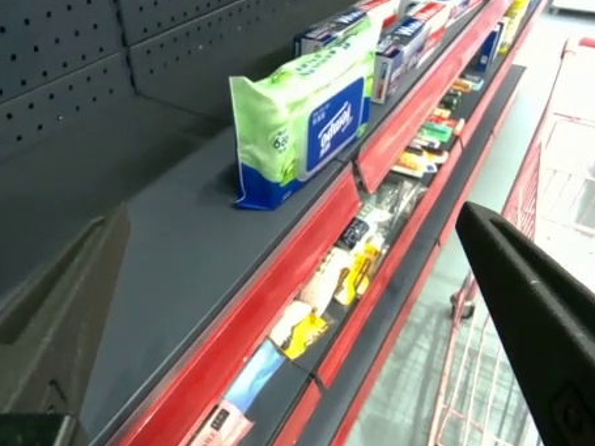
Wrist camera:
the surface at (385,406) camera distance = 118.2 centimeters
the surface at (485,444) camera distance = 111.7 centimeters
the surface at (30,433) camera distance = 6.0 centimeters
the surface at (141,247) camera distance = 33.1 centimeters
